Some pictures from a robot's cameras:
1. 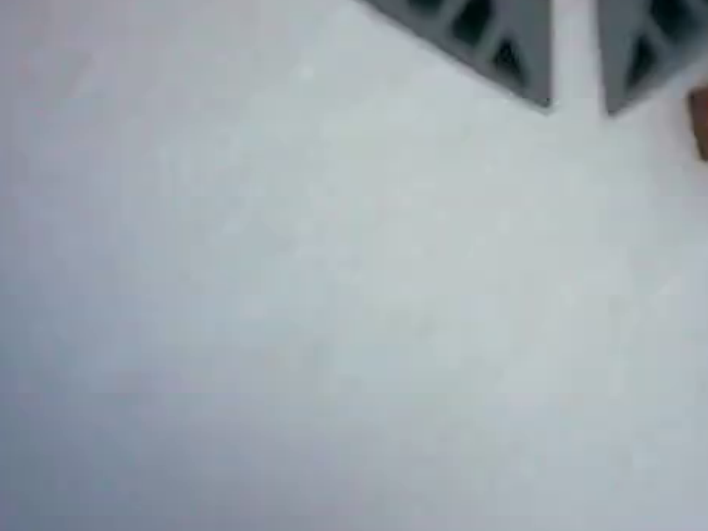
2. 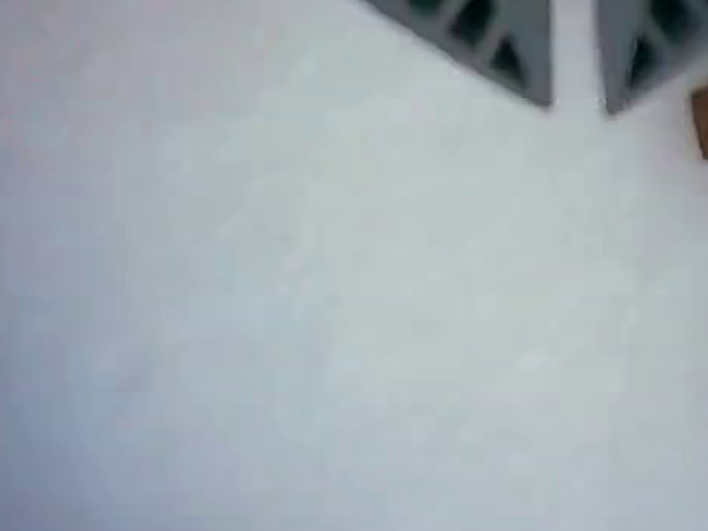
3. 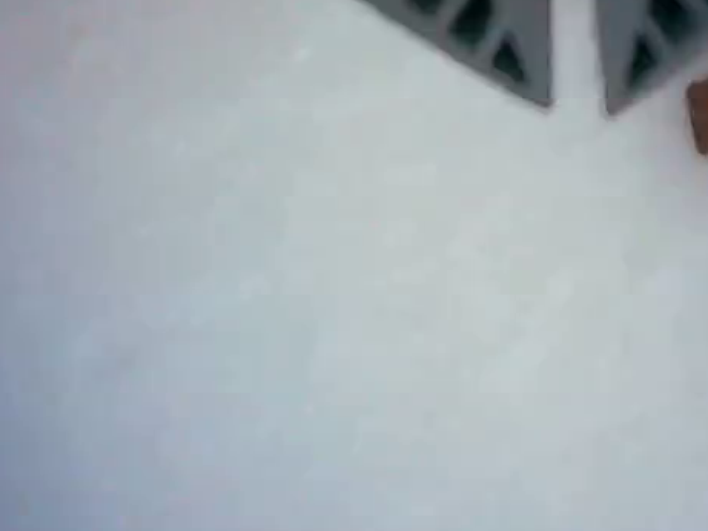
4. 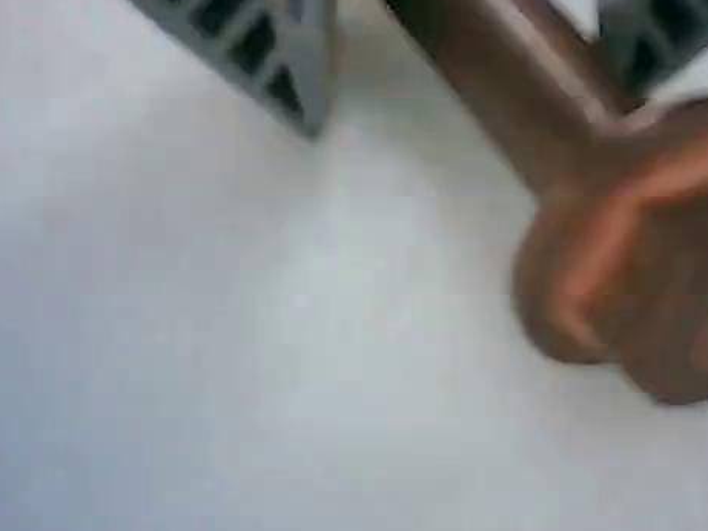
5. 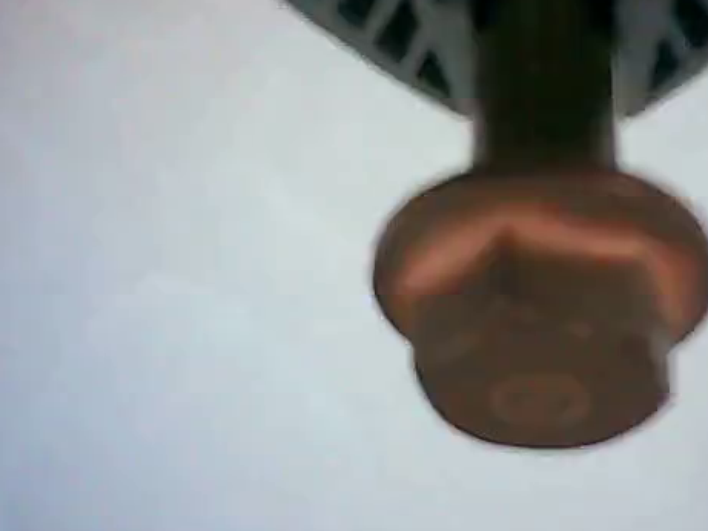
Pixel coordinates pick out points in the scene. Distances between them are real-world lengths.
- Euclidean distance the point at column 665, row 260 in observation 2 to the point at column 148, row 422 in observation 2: 14.0 cm
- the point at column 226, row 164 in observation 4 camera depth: 12.6 cm
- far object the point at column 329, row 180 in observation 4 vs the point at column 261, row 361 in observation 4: the point at column 261, row 361 in observation 4
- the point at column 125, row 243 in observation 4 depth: 13.6 cm
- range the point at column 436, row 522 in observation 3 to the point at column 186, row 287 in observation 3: 8.9 cm
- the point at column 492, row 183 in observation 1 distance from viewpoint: 19.6 cm
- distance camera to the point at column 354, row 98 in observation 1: 21.2 cm
